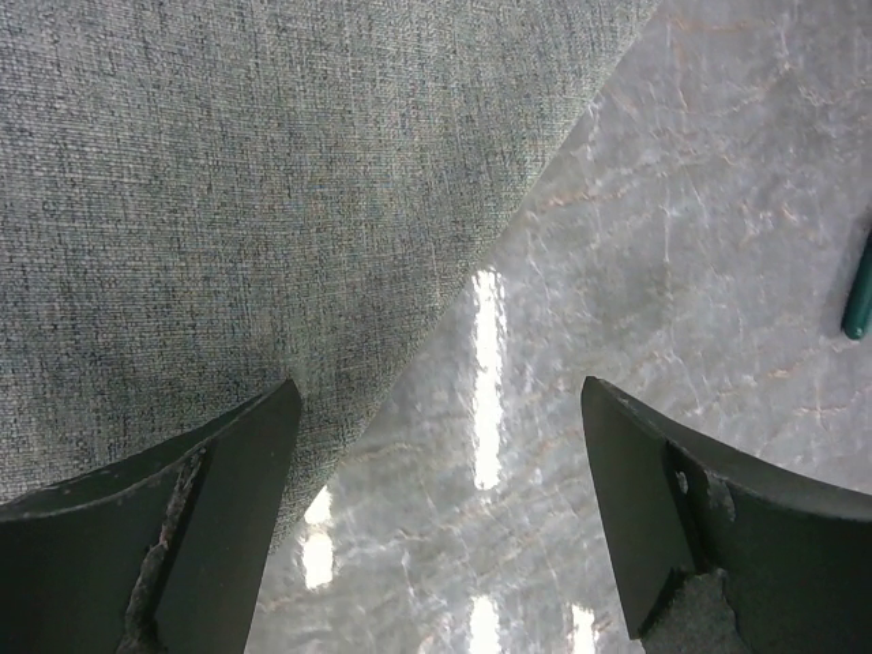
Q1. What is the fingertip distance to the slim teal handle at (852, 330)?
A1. The slim teal handle at (852, 330) sits 30.4 cm from the gripper's fingertips.

